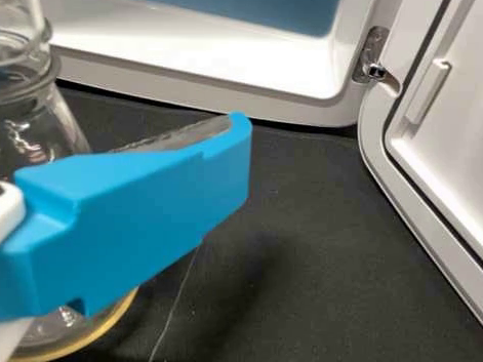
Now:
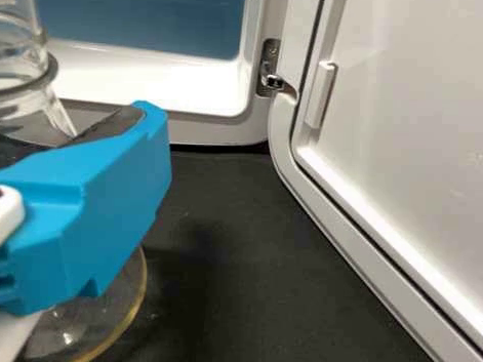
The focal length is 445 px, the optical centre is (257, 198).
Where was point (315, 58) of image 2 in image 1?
[429, 55]
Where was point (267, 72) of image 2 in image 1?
[368, 60]
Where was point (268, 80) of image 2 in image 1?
[369, 69]
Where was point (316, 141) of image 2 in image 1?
[412, 135]
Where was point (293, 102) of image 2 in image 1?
[394, 94]
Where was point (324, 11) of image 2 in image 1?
[449, 9]
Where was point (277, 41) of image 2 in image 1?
[385, 30]
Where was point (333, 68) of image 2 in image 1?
[447, 67]
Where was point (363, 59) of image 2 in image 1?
out of view
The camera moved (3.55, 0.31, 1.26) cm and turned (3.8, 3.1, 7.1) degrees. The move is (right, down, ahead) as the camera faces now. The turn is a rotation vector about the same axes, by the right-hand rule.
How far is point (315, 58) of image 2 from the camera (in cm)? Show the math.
Match in image 1: (429, 55)
Lens distortion: small
With the camera's turn undone = (429, 55) rotated by (-3.8, -3.1, -7.1) degrees = (382, 71)
Shift in x = 382 - 315 = 67 px
Pixels from centre = 382 - 257 = 125 px
Depth = (focal length · move right - pixels from centre · move ahead) / shift = (445 · 3.55 - 125 · 1.26) / 67 = (1579.75 - 157.5) / 67 = 1422.25 / 67 = 21.2 cm
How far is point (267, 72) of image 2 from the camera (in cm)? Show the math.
Match in image 1: (368, 60)
Lens distortion: small
With the camera's turn undone = (368, 60) rotated by (-3.8, -3.1, -7.1) degrees = (325, 82)
Shift in x = 325 - 267 = 58 px
Pixels from centre = 325 - 257 = 68 px
Depth = (focal length · move right - pixels from centre · move ahead) / shift = (445 · 3.55 - 68 · 1.26) / 58 = (1579.75 - 85.68) / 58 = 1494.07 / 58 = 25.8 cm
